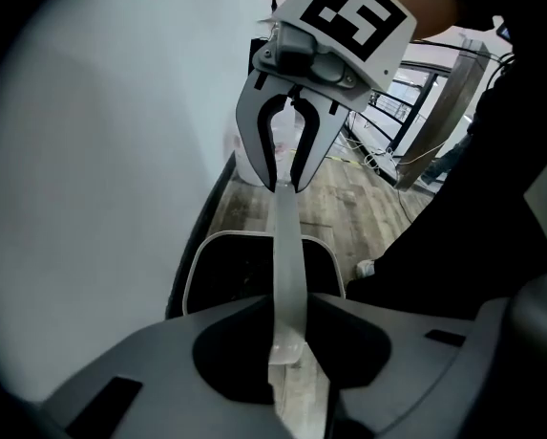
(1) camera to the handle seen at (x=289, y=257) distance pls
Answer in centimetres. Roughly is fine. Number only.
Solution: 10
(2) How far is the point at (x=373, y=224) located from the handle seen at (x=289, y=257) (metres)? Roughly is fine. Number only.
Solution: 0.83
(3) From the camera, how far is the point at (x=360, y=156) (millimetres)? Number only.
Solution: 1200
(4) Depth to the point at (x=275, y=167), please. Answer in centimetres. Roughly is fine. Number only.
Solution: 14
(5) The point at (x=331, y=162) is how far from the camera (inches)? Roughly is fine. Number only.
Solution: 41
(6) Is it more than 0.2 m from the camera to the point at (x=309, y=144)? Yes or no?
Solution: No
